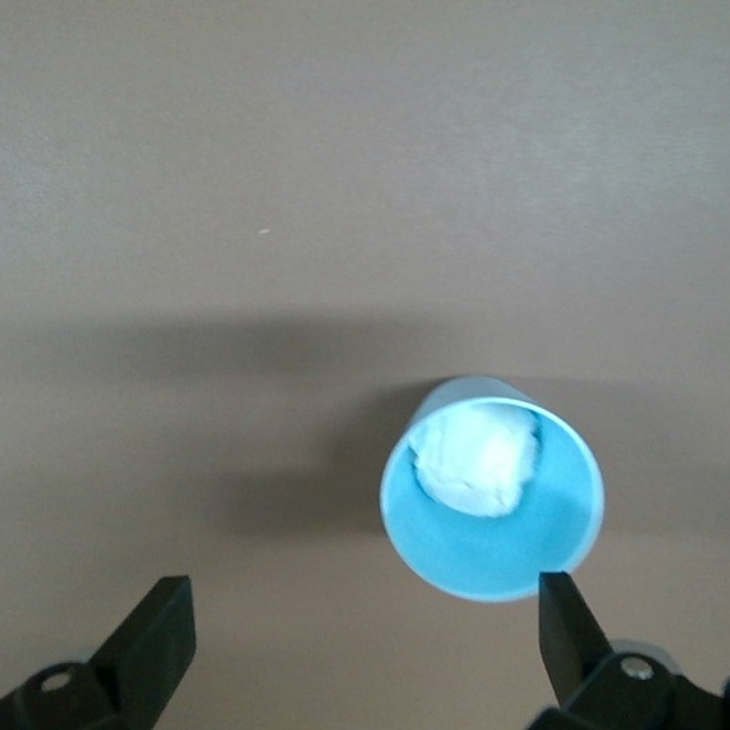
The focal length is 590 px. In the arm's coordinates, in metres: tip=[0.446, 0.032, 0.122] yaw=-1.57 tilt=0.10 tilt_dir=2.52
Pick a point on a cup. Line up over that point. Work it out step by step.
Cup: pixel (479, 558)
Where the gripper would land: (388, 482)
Offset right in the picture ≈ 0.037 m
Offset up in the picture ≈ -0.030 m
Picture right, in the arm's axes = (cos(yaw), sin(yaw)) = (cos(-1.57), sin(-1.57)) = (0.001, -1.000)
Picture up, in the arm's axes = (-sin(yaw), cos(yaw)) = (1.000, 0.001)
Move = offset right × picture right + offset up × picture up = 0.037 × (0.001, -1.000) + (-0.030) × (1.000, 0.001) = (-0.030, -0.037) m
New position = tip + move = (0.446, 0.032) + (-0.030, -0.037) = (0.416, -0.005) m
Distance to move = √((-0.030)² + (-0.037)²) = 0.048 m
Lined up before moving (within 0.02 m)? 0.048 ≥ 0.02, so no
